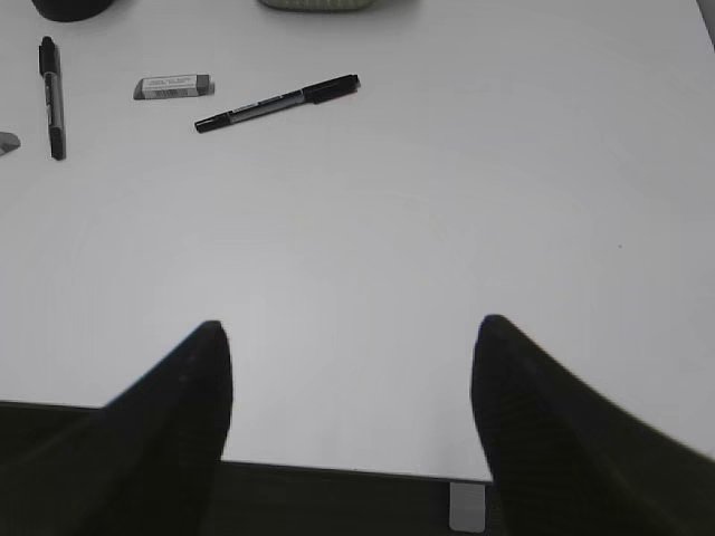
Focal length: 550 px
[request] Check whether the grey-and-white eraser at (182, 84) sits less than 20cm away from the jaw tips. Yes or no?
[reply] No
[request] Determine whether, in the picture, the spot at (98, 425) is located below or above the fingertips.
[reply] Below
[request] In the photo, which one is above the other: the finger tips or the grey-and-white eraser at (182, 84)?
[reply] The grey-and-white eraser at (182, 84)
